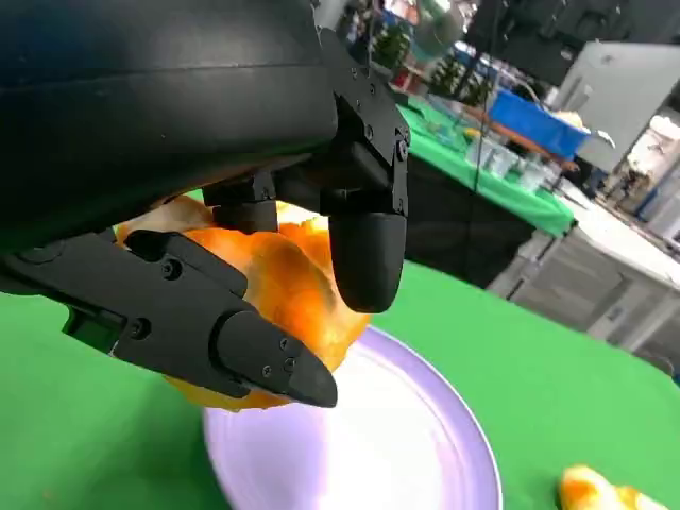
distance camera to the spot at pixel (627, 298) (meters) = 1.181
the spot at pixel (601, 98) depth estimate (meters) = 1.341
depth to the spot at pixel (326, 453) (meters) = 0.257
